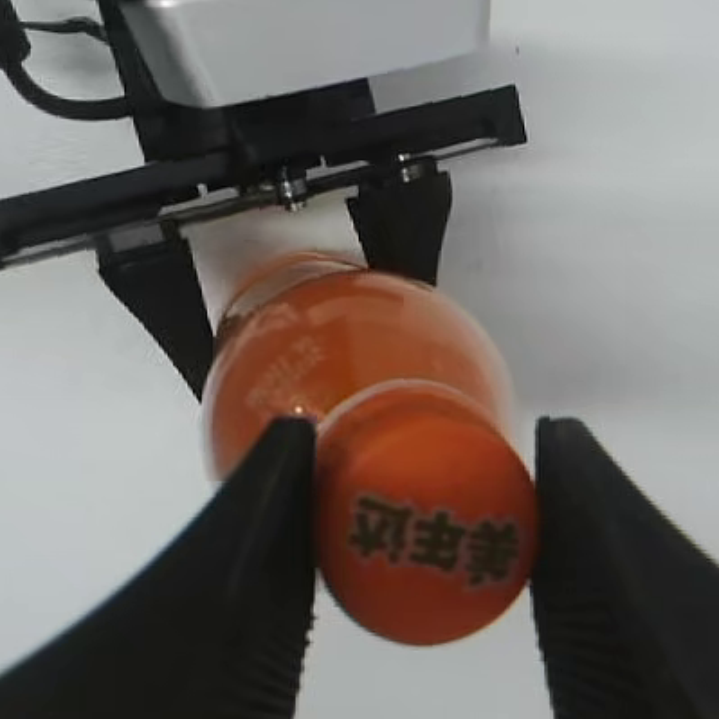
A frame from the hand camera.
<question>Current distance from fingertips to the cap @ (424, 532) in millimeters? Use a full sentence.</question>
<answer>Distance from the claw tips to the cap @ (424, 532) is estimated at 14 millimetres.</answer>
